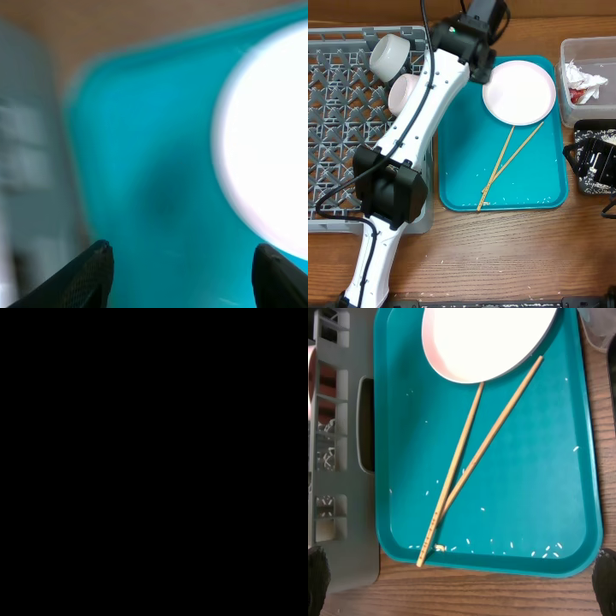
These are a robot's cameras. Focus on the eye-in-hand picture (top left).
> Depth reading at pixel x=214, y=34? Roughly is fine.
24 cm
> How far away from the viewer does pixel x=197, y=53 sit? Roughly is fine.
24 cm
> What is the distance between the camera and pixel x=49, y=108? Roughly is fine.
23 cm
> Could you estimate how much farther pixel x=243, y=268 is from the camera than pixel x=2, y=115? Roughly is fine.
4 cm
